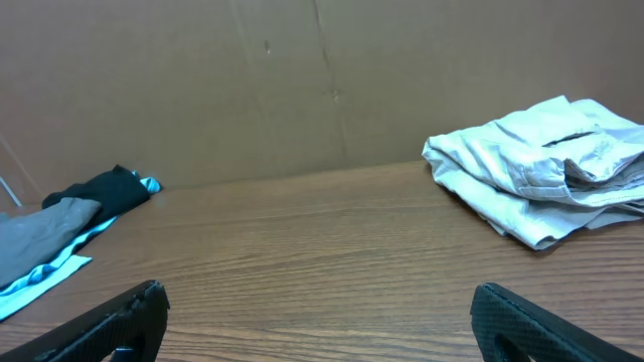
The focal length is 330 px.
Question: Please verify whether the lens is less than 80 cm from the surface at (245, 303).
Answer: Yes.

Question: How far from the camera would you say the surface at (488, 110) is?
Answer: About 58 cm.

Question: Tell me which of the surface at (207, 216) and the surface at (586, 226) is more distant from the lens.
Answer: The surface at (207, 216).

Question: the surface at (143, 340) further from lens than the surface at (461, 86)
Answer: No.

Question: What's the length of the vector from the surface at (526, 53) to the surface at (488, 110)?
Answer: About 10 cm.

